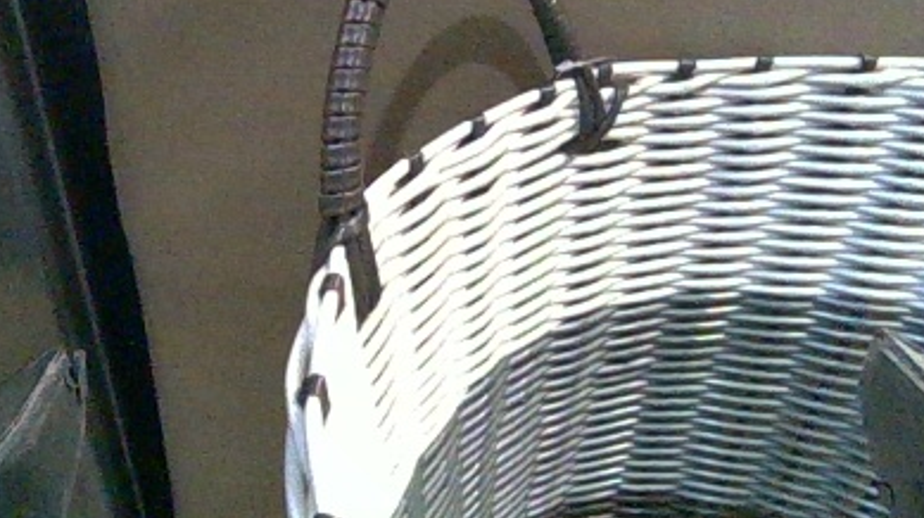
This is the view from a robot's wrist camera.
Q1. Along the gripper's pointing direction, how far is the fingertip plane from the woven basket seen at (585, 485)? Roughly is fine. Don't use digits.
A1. Twenty-six centimetres

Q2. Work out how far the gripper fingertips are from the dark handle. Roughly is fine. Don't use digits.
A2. Seventeen centimetres

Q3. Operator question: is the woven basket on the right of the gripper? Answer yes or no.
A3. Yes

